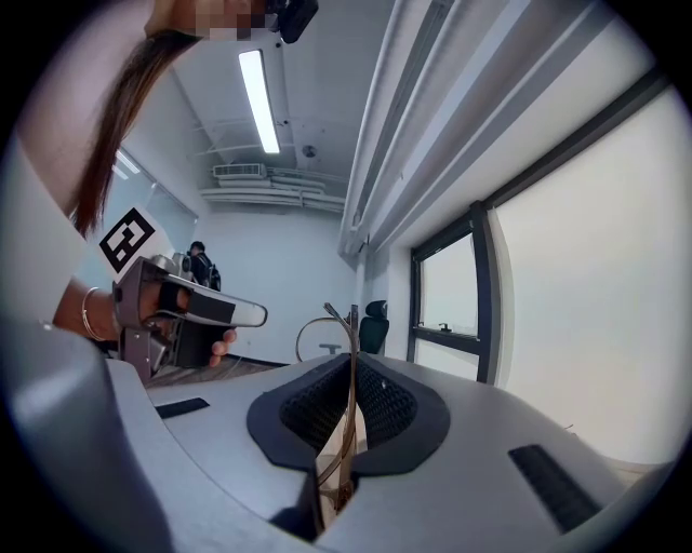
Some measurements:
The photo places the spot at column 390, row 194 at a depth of 121 cm.
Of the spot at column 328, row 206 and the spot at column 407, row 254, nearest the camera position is the spot at column 407, row 254.
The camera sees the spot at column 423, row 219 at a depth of 116 cm.
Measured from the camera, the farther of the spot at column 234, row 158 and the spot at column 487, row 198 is the spot at column 234, row 158.
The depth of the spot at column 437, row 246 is 132 cm.
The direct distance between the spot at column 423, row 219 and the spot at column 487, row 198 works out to 48 cm.
